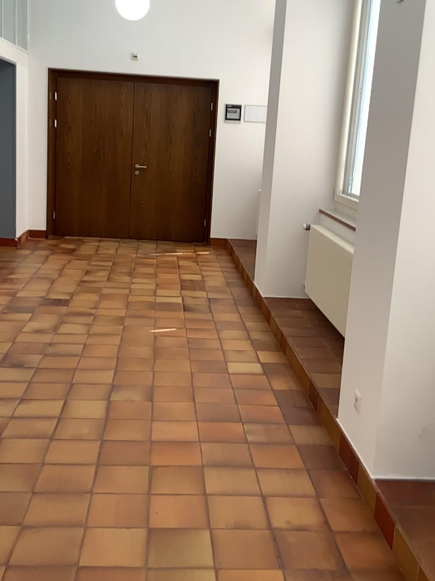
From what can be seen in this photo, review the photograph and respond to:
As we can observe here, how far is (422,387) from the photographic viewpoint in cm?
306

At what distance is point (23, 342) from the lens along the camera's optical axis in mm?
4830

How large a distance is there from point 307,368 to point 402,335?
1673 millimetres

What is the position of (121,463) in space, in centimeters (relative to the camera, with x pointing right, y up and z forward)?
(-45, -81, 329)

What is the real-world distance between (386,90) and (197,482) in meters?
1.94

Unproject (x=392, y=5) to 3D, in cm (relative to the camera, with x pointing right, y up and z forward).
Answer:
(73, 119, 285)

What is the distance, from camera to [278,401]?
4.15 metres

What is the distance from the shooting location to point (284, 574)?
2576mm

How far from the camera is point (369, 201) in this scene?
3.25 m

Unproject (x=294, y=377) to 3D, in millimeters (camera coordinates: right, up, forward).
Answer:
(496, -561, 4490)

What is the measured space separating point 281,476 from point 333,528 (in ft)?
1.46

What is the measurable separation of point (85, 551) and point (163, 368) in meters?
1.99

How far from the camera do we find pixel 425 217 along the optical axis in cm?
287

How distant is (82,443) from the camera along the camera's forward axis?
3453 mm

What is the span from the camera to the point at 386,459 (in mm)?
3169

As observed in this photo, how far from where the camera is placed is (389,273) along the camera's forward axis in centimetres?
294
